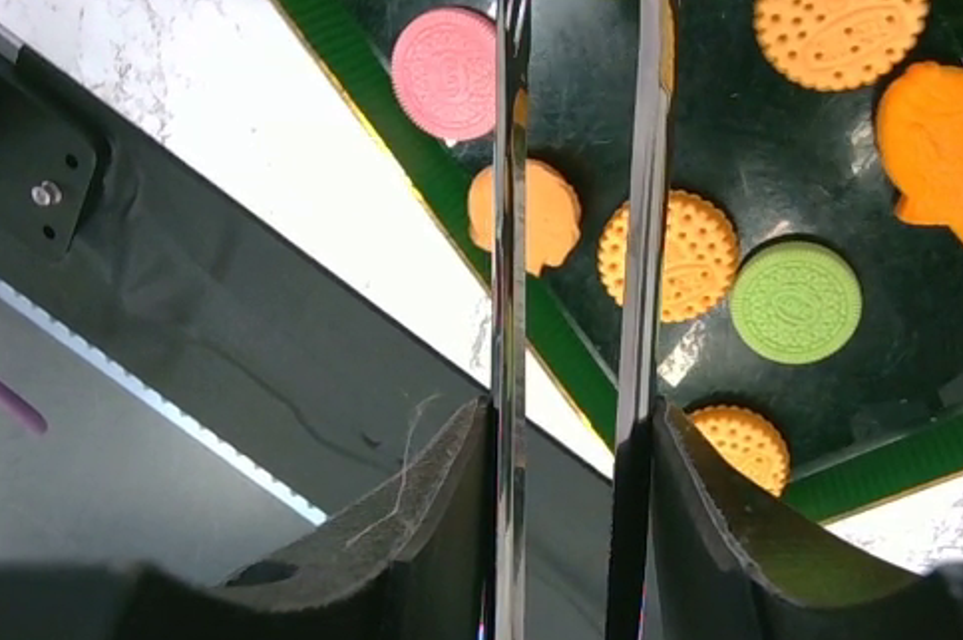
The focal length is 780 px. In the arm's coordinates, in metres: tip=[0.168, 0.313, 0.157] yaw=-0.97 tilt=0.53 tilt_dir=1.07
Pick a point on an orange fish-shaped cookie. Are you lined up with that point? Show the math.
Orange fish-shaped cookie: pixel (938, 132)
Where the gripper would land: (669, 231)
Offset right in the image ~ 0.078 m
Offset up in the image ~ 0.038 m
Image right, in the arm's axes = (cos(yaw), sin(yaw)) = (cos(-0.97), sin(-0.97)) = (0.565, -0.825)
Image up, in the arm's axes = (-sin(yaw), cos(yaw)) = (0.825, 0.565)
Move = offset right * image right + offset up * image up = 0.078 * (0.565, -0.825) + 0.038 * (0.825, 0.565) = (0.075, -0.043) m
New position = tip + move = (0.168, 0.313) + (0.075, -0.043) = (0.243, 0.270) m
Distance to move = sqrt(0.075**2 + (-0.043)**2) = 0.086 m
Lined up (within 0.02 m)? 0.086 >= 0.02, so no
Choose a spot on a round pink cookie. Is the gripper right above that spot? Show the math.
Round pink cookie: pixel (444, 52)
Where the gripper would land: (669, 231)
Offset right in the image ~ -0.080 m
Offset up in the image ~ 0.057 m
Image right, in the arm's axes = (cos(yaw), sin(yaw)) = (cos(-0.97), sin(-0.97)) = (0.565, -0.825)
Image up, in the arm's axes = (-sin(yaw), cos(yaw)) = (0.825, 0.565)
Move = offset right * image right + offset up * image up = -0.080 * (0.565, -0.825) + 0.057 * (0.825, 0.565) = (0.002, 0.098) m
New position = tip + move = (0.168, 0.313) + (0.002, 0.098) = (0.170, 0.411) m
Distance to move = sqrt(0.002**2 + 0.098**2) = 0.098 m
Lined up (within 0.02 m)? 0.098 >= 0.02, so no
